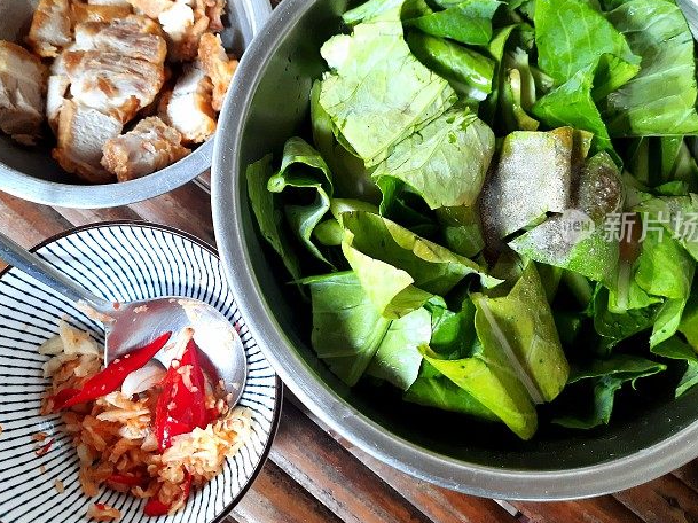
- How far is the spoon bowl seen at [179, 322] located from the chopped greens seen at [508, 200]? Give it in cm.
- 14.4cm
- How long is the red chili pepper seen at [109, 376], as best you can tell? Give it in cm.
- 5.4cm
- What would a ruler say the spoon bowl seen at [179, 322] is, lengthwise? Give it in cm.
- 7.0cm
